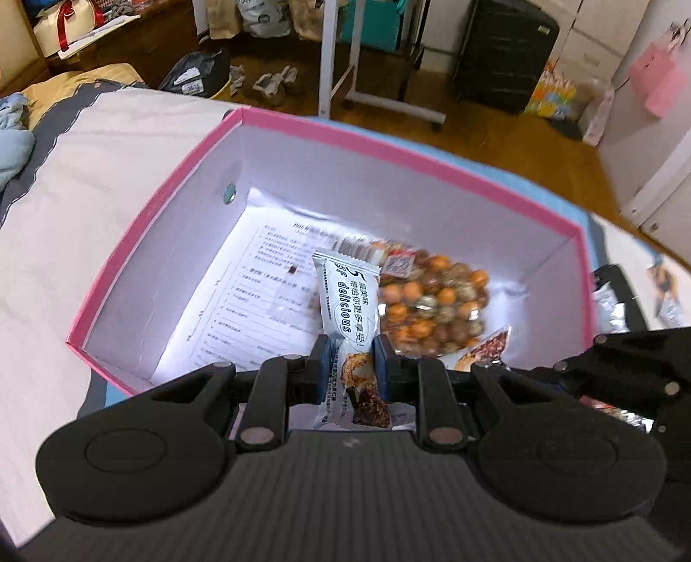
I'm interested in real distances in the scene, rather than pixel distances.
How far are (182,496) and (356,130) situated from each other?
39.7 centimetres

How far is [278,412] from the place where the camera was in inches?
2.73

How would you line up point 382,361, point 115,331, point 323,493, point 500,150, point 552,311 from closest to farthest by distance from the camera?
point 323,493
point 382,361
point 115,331
point 552,311
point 500,150

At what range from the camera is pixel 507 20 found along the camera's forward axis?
0.850 m

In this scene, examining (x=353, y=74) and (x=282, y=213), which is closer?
(x=282, y=213)

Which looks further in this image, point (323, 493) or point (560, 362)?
point (560, 362)

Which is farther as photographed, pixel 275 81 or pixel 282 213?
pixel 275 81

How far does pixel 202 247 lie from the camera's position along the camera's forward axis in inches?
9.69

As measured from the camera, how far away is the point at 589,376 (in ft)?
0.364

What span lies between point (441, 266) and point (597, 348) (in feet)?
0.480

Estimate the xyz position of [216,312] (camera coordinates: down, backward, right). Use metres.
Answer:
(0.039, -0.248, -0.109)

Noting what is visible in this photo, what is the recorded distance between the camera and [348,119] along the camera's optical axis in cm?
107.5

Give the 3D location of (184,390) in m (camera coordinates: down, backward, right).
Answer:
(0.036, -0.080, -0.048)

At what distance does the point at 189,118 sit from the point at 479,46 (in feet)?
3.834

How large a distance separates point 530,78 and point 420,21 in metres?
0.520

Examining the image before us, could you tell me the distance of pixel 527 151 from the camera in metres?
1.118

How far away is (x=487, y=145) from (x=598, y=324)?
102.5cm

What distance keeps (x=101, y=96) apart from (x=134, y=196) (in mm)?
338

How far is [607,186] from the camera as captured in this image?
1.100 meters

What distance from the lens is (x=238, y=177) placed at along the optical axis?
0.867ft

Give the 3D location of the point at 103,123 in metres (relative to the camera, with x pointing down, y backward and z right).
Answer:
(-0.230, -0.372, -0.397)

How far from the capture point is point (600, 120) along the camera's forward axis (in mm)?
1127

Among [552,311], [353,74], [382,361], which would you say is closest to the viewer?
[382,361]
